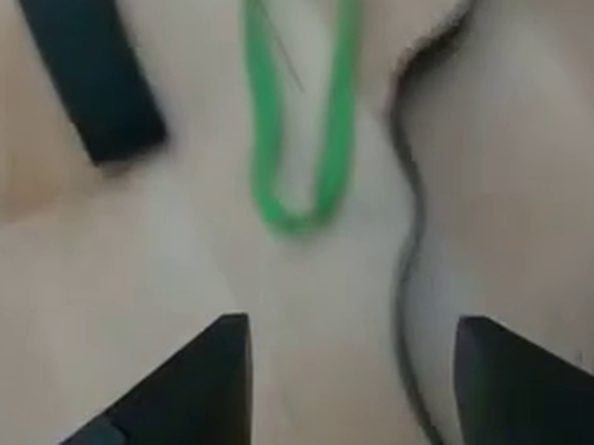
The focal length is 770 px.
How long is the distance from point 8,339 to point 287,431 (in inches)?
2.60

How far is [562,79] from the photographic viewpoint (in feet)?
0.566

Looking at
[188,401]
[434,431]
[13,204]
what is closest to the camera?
[188,401]

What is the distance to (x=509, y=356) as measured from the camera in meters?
0.091

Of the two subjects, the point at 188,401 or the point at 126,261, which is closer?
the point at 188,401

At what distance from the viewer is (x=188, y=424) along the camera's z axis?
0.236 feet

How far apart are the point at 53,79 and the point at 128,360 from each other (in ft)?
0.213

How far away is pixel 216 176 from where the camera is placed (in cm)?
17.5

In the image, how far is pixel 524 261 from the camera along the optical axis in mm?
164

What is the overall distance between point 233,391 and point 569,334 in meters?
0.099

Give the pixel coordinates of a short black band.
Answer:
[84, 81]

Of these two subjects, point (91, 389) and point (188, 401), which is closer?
point (188, 401)

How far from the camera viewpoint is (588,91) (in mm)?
171

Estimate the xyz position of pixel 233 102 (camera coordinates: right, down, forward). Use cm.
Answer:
(-1.5, -2.8, 17.9)

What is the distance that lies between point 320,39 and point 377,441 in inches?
3.61

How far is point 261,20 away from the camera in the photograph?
7.19 inches

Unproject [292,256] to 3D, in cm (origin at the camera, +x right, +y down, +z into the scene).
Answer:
(-0.1, 0.8, 16.9)

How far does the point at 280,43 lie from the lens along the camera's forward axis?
181 millimetres
